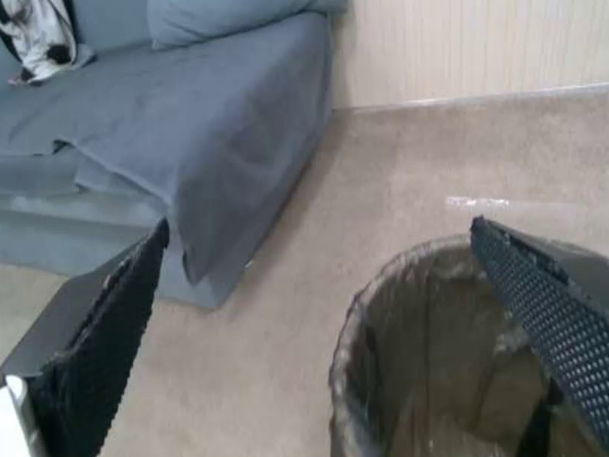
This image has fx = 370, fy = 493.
Prompt: Which is closer to the camera if you compare the point at [580, 135] and the point at [182, 16]? Format: JSON
Response: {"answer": "point at [580, 135]"}

Prompt: Which is closer to the camera if you compare the point at [253, 266] and the point at [44, 100]? Format: JSON
Response: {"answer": "point at [253, 266]"}

Prompt: Which is closer to the camera if you compare the point at [411, 18] and the point at [77, 38]? Format: JSON
Response: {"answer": "point at [411, 18]"}

Prompt: What's the camera's distance to the point at [39, 6]? Give it in centimetres. Format: JSON
Response: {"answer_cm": 128.8}

Prompt: Between the point at [411, 18] and the point at [77, 38], what's the distance? Give it in centimetres. Format: JSON
Response: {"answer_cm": 126.6}

Prompt: The point at [39, 6] is how far from the point at [182, 16]? Give it in centimetres. Format: JSON
Response: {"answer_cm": 63.4}

